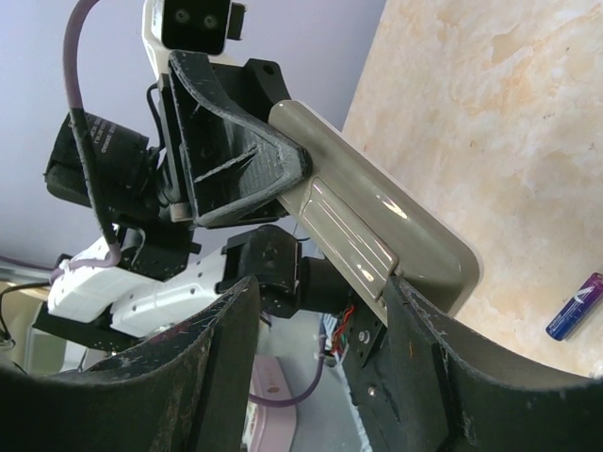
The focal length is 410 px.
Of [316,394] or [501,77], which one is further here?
[316,394]

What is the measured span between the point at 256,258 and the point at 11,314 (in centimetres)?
59.4

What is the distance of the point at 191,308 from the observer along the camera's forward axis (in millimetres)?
471

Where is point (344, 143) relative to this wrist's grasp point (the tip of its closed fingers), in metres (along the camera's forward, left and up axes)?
(0.025, -0.011, 0.057)

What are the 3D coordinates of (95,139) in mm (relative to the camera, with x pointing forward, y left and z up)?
(284, 137, 58)

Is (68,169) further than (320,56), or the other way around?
(320,56)

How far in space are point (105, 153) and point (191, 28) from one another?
4.01 inches

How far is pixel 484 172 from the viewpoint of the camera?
309 mm

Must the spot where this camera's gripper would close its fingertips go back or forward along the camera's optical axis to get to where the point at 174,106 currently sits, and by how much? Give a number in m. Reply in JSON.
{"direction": "forward", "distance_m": 0.095}

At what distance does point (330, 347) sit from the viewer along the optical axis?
0.51 m

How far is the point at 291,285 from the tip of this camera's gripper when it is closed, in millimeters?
279

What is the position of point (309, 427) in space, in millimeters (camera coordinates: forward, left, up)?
(524, -11, -261)

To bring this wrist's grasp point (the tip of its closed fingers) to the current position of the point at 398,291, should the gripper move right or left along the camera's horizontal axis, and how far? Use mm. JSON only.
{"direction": "right", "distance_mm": 22}

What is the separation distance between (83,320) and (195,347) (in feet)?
1.59

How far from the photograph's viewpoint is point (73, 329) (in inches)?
19.76

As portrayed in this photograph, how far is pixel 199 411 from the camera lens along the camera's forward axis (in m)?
0.08

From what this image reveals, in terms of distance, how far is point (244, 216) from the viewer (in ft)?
0.78

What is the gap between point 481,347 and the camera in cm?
8.2

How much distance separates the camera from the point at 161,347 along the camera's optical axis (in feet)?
0.28

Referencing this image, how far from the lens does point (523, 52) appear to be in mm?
293

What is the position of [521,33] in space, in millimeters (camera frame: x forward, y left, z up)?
(299, -169, 148)

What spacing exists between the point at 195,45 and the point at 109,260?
0.21 m

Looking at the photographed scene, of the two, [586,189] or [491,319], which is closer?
[586,189]

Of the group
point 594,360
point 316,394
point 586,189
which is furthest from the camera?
point 316,394

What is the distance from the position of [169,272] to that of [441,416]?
1.109 ft

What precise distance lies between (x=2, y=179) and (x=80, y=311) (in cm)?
32.9

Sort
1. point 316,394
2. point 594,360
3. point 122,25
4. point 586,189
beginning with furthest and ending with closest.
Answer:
point 122,25 → point 316,394 → point 586,189 → point 594,360
